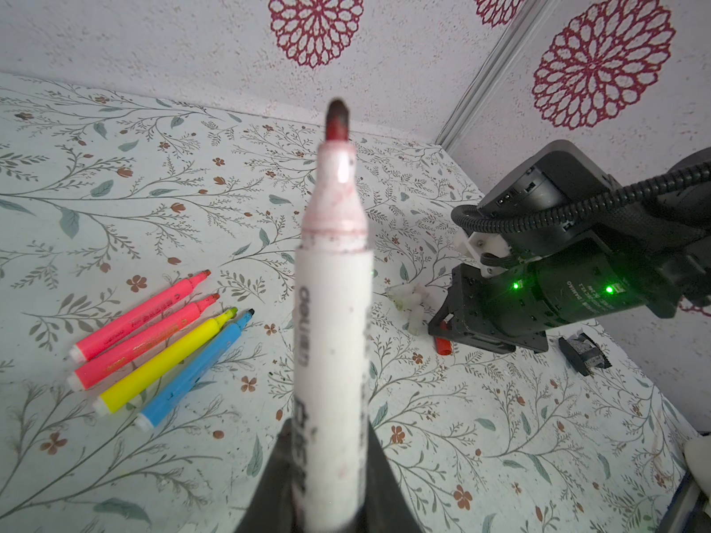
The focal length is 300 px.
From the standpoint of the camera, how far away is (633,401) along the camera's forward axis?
48.8 centimetres

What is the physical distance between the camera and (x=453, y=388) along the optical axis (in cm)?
35.2

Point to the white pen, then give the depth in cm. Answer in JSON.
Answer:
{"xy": [335, 300], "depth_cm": 5.2}

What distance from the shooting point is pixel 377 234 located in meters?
0.464

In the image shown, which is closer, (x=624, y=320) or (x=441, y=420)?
(x=441, y=420)

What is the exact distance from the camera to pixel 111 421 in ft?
0.651

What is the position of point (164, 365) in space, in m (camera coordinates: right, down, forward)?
(-0.151, 0.073, 0.225)

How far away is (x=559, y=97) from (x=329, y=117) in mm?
805

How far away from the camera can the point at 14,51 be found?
1.151 ft

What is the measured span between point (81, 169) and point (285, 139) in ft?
0.983

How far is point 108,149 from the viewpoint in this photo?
0.335 metres

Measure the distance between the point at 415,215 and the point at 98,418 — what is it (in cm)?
49.1

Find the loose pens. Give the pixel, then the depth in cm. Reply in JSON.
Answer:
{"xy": [158, 350], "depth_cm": 23.8}

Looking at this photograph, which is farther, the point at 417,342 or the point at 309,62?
the point at 309,62

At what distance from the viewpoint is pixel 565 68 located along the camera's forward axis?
65.0 centimetres

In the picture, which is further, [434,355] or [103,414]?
[434,355]

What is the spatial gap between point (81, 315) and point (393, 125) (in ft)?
2.340

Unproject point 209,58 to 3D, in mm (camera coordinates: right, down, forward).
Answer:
(-241, -321, 469)

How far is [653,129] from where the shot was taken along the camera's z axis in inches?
22.16
